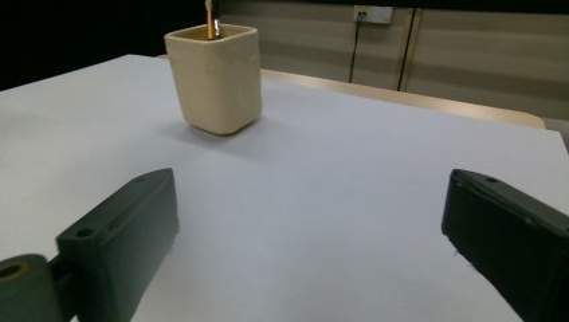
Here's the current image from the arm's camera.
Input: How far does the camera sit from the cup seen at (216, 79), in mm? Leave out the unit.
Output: 305
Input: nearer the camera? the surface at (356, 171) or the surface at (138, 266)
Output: surface at (138, 266)
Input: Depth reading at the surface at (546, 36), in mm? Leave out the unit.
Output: 1133
